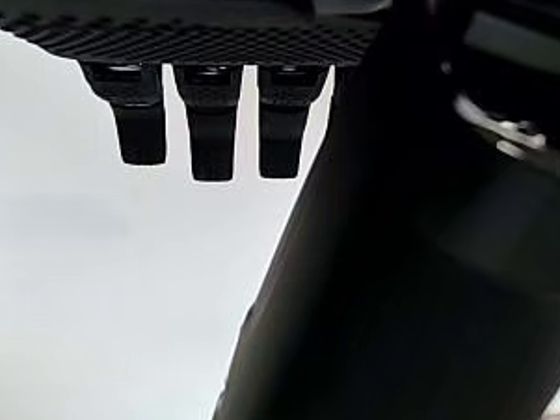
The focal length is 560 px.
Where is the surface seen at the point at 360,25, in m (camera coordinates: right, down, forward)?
(0.009, -0.022, 0.066)

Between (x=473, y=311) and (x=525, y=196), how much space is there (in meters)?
0.015

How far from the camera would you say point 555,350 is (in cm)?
7.2

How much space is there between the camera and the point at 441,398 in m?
0.075

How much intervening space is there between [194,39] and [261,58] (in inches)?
0.42

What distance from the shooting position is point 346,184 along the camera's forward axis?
2.46 inches

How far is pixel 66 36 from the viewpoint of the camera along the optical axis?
79mm

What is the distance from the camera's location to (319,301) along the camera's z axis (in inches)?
2.72

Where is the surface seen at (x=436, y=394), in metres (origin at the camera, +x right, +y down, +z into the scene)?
(0.020, 0.023, 0.074)

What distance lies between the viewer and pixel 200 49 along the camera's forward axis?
84 millimetres

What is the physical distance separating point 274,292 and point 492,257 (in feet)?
0.089

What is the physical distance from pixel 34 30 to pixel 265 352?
56 millimetres

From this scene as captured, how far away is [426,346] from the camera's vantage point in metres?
0.069

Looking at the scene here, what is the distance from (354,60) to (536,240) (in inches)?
1.30

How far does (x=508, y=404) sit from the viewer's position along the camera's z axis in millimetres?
77

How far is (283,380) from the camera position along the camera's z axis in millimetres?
80

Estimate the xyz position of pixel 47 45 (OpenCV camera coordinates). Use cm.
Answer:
(-3.5, -2.5, 8.3)
